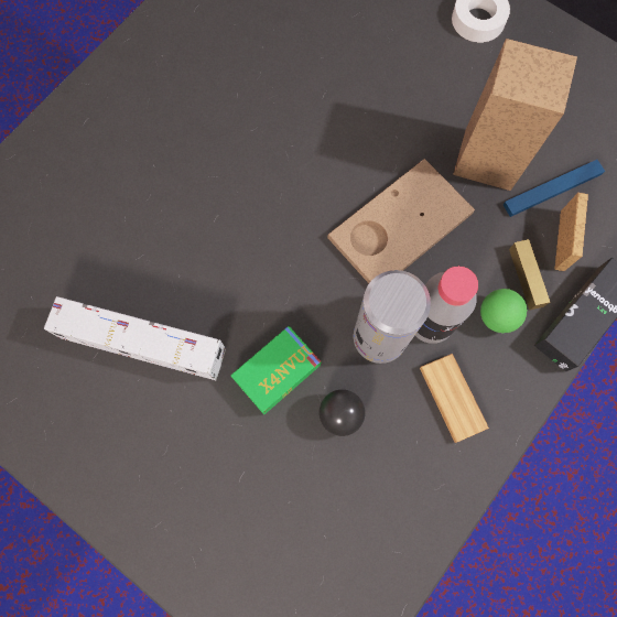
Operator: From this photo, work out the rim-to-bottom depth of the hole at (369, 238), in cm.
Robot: 1.0
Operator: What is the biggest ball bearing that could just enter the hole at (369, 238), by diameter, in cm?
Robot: 3.8
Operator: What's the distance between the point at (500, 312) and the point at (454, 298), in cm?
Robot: 10.3
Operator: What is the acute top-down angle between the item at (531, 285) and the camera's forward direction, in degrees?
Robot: 12
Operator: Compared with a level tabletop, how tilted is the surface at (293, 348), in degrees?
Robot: 0
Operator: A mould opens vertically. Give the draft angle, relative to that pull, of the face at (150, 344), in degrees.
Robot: 90
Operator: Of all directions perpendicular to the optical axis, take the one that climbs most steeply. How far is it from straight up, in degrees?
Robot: 75
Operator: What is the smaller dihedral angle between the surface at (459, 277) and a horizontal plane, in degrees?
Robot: 0
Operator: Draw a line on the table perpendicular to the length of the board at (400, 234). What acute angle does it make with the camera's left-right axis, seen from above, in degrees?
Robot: 51
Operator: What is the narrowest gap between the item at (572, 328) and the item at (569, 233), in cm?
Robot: 2.3
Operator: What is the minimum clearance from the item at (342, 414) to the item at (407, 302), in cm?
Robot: 3.8
